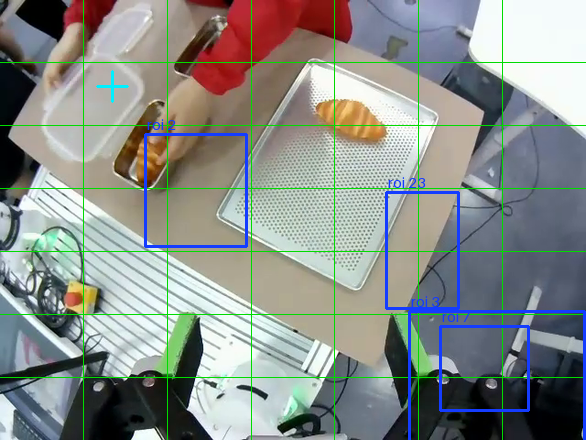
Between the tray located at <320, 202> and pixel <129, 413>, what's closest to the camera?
pixel <129, 413>
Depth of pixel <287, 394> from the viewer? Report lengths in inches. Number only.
25.6
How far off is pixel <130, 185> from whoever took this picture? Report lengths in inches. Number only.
26.1
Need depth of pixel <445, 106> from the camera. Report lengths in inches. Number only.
25.5
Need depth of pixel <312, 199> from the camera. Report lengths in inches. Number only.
24.8
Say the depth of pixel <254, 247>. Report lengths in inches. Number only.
24.5
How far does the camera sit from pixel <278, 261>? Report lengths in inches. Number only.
24.2
